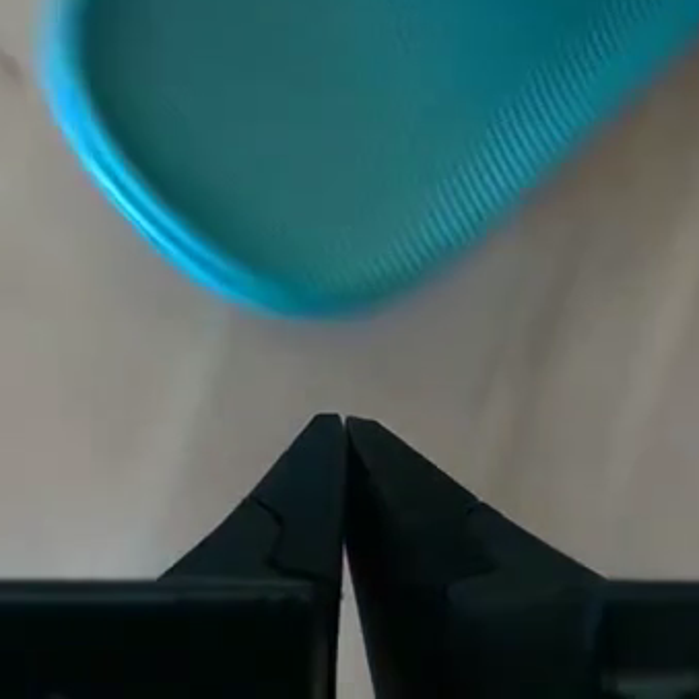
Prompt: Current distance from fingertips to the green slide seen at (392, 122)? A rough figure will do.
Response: 6 centimetres

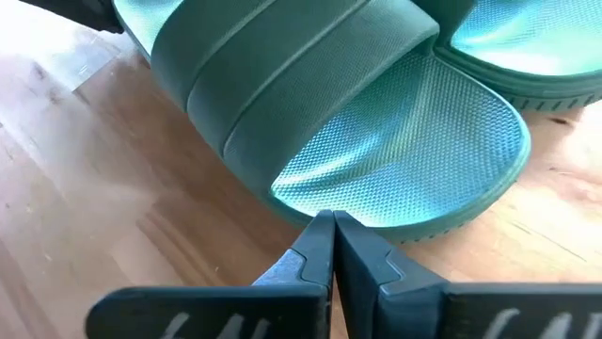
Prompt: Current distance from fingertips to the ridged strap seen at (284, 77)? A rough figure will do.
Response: 5 centimetres

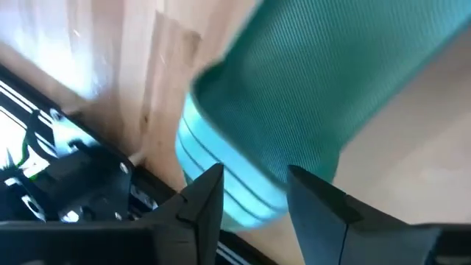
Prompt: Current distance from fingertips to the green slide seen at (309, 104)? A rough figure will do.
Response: 6 centimetres

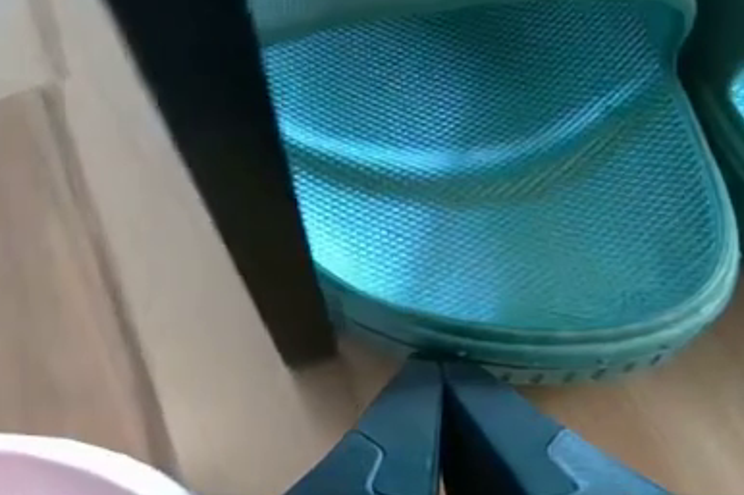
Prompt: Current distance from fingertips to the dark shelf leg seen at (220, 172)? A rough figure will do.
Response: 6 centimetres

